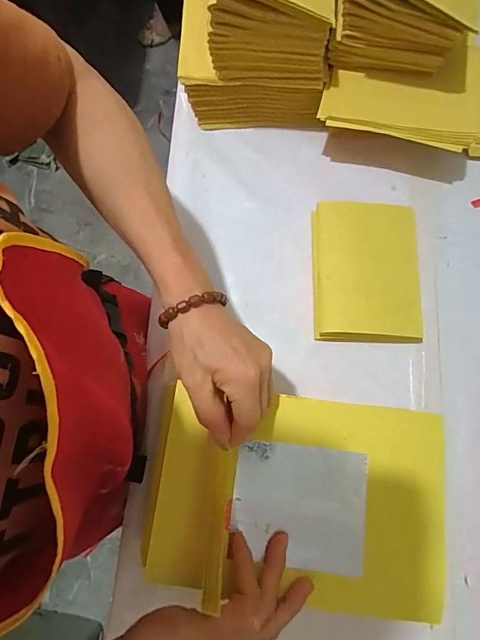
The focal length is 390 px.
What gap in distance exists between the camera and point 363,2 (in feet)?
1.177

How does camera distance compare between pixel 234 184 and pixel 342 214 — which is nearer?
pixel 342 214

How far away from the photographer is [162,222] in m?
0.287

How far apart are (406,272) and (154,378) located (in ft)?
0.950

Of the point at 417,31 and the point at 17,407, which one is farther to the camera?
the point at 417,31

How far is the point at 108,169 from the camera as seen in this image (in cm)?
28.0

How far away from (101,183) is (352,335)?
28.8 cm

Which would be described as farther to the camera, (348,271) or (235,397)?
(348,271)

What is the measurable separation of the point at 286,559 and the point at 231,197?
0.382m

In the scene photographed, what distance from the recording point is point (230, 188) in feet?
1.582

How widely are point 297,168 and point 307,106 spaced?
0.070 m

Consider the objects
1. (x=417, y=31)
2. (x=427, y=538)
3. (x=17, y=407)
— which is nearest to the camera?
(x=17, y=407)

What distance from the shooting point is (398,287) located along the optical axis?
1.339ft

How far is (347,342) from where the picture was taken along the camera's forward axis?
0.438 metres

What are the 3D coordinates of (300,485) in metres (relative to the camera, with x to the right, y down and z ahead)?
(0.050, 0.135, 0.318)

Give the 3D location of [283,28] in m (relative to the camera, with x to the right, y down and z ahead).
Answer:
(0.042, -0.279, 0.371)

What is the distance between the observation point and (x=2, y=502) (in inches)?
6.85

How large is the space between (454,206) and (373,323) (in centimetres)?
20.6

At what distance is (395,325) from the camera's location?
1.320ft

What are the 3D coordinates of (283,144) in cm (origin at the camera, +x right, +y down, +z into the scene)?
(5.6, -22.5, 49.6)

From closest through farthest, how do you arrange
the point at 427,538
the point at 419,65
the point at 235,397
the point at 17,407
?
the point at 17,407
the point at 235,397
the point at 427,538
the point at 419,65

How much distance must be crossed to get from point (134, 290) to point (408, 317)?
13.97 inches

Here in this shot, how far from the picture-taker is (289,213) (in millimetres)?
470
